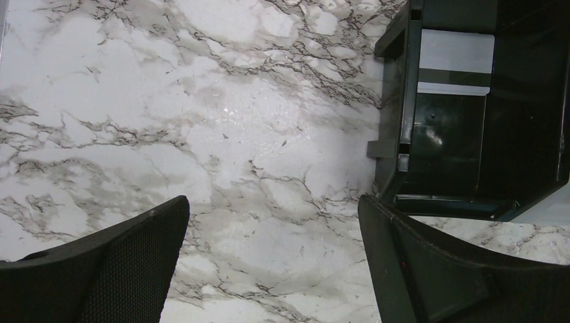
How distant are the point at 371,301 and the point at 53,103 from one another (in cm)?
35.8

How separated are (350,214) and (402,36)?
15.8cm

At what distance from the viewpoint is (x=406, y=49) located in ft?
0.638

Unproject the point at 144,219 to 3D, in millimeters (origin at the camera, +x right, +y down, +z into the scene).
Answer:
(-53, 20, 106)

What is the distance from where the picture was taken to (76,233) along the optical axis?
27.8cm

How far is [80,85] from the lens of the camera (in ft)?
0.888

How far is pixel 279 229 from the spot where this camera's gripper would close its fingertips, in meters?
0.136

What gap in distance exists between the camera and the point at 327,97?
0.273 metres

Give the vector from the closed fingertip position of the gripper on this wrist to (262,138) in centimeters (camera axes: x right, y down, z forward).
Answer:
(-1.7, -4.3, 12.5)

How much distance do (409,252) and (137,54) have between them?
28.4cm

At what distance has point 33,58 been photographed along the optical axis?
0.883 feet

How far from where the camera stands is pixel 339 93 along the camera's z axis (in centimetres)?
27.2

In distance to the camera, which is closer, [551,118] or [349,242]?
[551,118]

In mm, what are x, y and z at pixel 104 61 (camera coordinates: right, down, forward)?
(-171, -97, 270)

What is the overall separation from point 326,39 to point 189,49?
0.420 ft

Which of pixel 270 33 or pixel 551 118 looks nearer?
pixel 551 118

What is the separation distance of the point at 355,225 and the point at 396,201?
2.28 inches

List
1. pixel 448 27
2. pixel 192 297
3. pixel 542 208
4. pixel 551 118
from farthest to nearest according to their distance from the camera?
pixel 192 297 > pixel 448 27 > pixel 542 208 > pixel 551 118

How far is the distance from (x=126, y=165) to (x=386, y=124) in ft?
0.796

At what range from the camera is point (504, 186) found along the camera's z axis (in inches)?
9.73

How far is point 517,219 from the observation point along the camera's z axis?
244mm

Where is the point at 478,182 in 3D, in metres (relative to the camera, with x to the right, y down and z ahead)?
(0.182, 0.016, 0.276)

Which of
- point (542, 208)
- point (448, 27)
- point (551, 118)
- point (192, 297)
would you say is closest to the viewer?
point (551, 118)

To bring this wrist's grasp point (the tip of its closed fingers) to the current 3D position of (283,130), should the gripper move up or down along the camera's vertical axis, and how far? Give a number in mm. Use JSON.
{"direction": "up", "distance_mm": 51}

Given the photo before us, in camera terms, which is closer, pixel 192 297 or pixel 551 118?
pixel 551 118

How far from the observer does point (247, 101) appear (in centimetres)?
27.2

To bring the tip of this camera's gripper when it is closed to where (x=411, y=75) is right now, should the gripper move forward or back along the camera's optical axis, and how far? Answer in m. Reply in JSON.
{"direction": "forward", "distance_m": 0.045}
